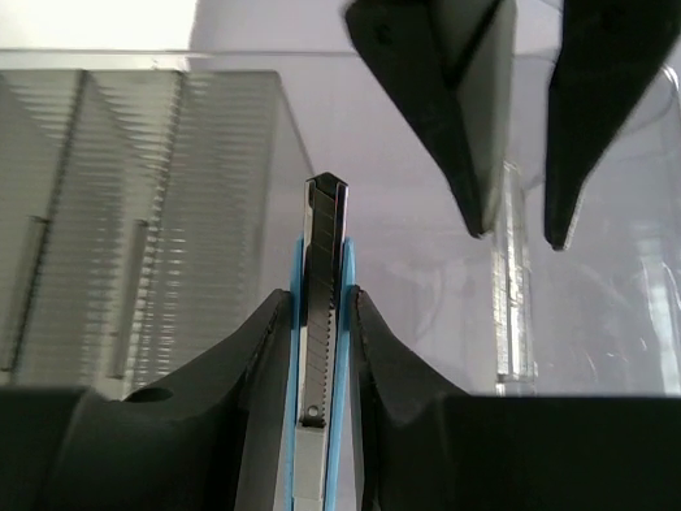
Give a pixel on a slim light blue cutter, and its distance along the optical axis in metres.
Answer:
(321,263), 0.131 metres

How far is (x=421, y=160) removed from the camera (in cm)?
52.7

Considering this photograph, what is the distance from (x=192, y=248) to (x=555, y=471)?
0.718ft

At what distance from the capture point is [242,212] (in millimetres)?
240

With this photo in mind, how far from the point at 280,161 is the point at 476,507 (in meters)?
0.249

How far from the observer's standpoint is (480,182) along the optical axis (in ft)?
0.485

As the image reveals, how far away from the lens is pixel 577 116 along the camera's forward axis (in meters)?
0.115

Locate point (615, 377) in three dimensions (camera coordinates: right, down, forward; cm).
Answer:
(23.8, 10.6, 43.9)

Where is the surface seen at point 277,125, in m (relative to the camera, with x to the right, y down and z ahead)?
(-0.032, -0.066, 0.257)

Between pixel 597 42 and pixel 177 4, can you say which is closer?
pixel 597 42

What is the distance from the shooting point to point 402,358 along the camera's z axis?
0.094 metres

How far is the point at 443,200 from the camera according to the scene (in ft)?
1.676

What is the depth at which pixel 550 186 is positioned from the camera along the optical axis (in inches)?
5.27

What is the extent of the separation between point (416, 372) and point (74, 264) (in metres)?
0.202

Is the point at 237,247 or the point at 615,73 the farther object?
the point at 237,247

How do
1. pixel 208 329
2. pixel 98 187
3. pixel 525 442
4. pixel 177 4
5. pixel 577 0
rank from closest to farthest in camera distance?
pixel 525 442
pixel 577 0
pixel 208 329
pixel 98 187
pixel 177 4

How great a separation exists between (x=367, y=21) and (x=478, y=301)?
1.285 feet

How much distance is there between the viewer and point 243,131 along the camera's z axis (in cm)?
25.2
